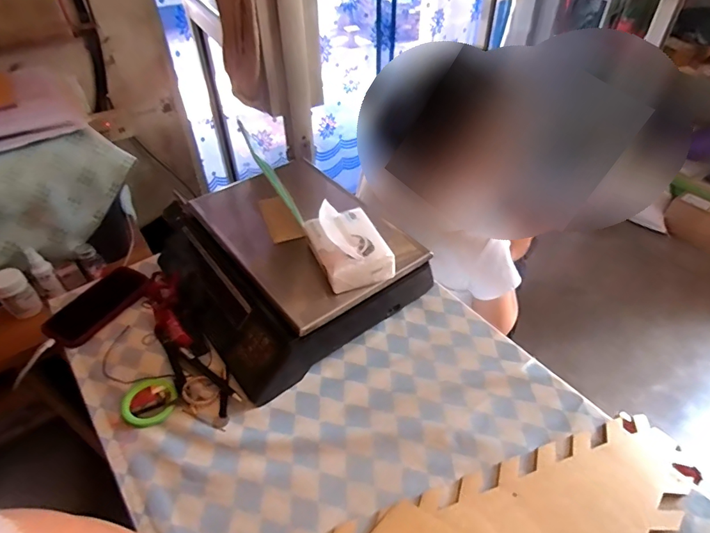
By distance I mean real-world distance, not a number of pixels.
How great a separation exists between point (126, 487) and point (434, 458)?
36.4 centimetres

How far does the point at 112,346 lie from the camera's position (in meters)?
0.679

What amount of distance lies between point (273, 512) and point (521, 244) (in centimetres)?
95.4

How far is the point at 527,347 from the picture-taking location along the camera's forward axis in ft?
5.250

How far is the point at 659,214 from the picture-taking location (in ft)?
7.655

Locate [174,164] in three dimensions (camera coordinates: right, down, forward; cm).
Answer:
(-59.9, -33.9, 150.1)

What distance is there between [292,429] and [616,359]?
151.8 centimetres

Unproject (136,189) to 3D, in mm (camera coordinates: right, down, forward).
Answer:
(-708, -251, 1469)

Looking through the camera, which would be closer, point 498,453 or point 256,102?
point 498,453

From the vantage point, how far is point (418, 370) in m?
0.634

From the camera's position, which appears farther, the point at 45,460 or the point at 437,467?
the point at 45,460

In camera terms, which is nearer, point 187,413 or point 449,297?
point 187,413

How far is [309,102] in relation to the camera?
922mm

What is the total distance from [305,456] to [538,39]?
2.347m

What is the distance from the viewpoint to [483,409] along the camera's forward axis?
593 millimetres

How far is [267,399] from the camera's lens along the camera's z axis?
59.4 cm

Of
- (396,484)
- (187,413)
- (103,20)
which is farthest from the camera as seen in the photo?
(103,20)

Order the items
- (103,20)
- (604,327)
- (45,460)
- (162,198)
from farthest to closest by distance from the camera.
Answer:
(604,327) > (162,198) > (45,460) > (103,20)

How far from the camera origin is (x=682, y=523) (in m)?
0.487

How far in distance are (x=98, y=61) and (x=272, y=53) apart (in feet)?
2.167

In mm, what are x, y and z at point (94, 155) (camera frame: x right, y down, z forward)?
(-495, -210, 863)

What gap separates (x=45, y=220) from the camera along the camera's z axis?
0.862 meters

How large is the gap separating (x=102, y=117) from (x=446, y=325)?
114.7cm
